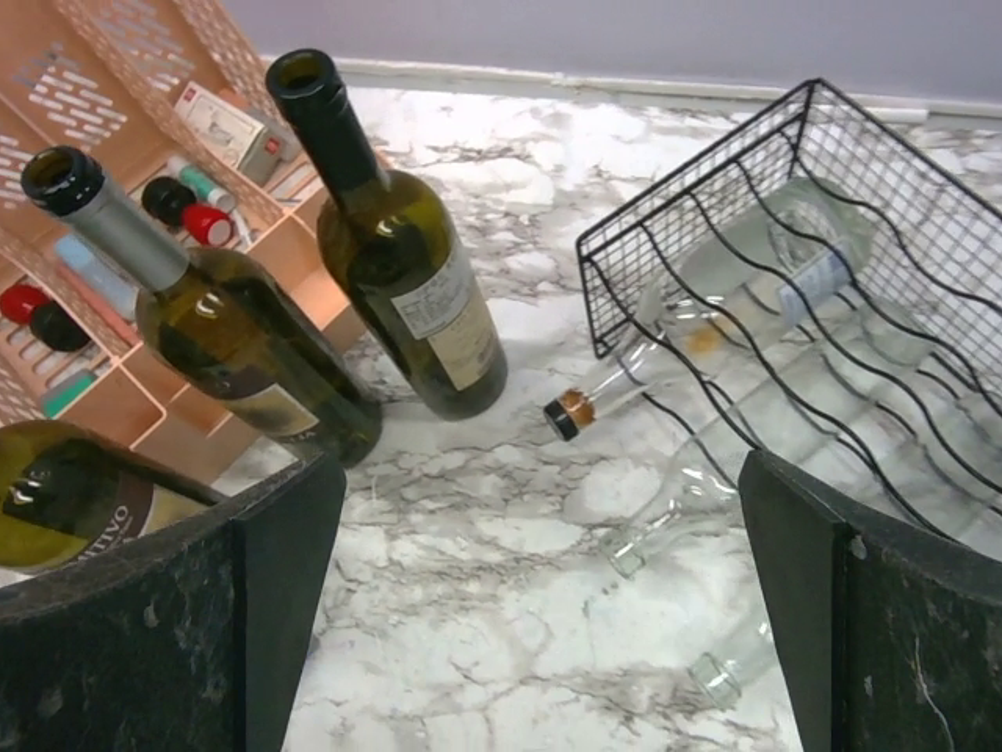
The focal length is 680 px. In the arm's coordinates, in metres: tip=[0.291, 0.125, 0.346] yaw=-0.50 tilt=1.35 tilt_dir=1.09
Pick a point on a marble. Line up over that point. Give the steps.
Marble: pixel (497, 649)
Where the gripper would land: (616, 641)
Offset right in the image ~ -0.079 m
Offset up in the image ~ -0.003 m
Image right, in the arm's axes = (cos(yaw), sin(yaw)) = (cos(-0.50), sin(-0.50)) = (0.878, -0.479)
Image up, in the arm's axes = (-sin(yaw), cos(yaw)) = (0.479, 0.878)
Move = offset right * image right + offset up * image up = -0.079 * (0.878, -0.479) + (-0.003) * (0.479, 0.878) = (-0.071, 0.035) m
New position = tip + move = (0.291, 0.125) + (-0.071, 0.035) = (0.220, 0.160) m
Length of the move = sqrt((-0.071)**2 + 0.035**2) = 0.079 m
Lined up already (within 0.02 m)? 0.079 >= 0.02, so no
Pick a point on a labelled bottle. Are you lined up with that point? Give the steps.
Labelled bottle: pixel (390, 246)
Where the gripper would land: (616, 641)
Offset right in the image ~ -0.099 m
Offset up in the image ~ 0.168 m
Image right, in the arm's axes = (cos(yaw), sin(yaw)) = (cos(-0.50), sin(-0.50)) = (0.878, -0.479)
Image up, in the arm's axes = (-sin(yaw), cos(yaw)) = (0.479, 0.878)
Move = offset right * image right + offset up * image up = -0.099 * (0.878, -0.479) + 0.168 * (0.479, 0.878) = (-0.006, 0.195) m
New position = tip + move = (0.291, 0.125) + (-0.006, 0.195) = (0.285, 0.320) m
Length of the move = sqrt((-0.006)**2 + 0.195**2) = 0.195 m
Lined up (within 0.02 m)? 0.195 >= 0.02, so no
